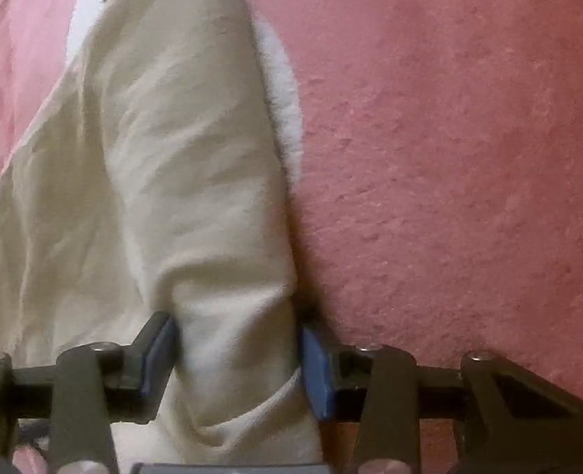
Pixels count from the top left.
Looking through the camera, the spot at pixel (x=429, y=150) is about 125 mm away.
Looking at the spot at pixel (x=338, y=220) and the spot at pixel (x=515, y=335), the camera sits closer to the spot at pixel (x=515, y=335).
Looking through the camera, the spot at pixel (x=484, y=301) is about 115 mm away.
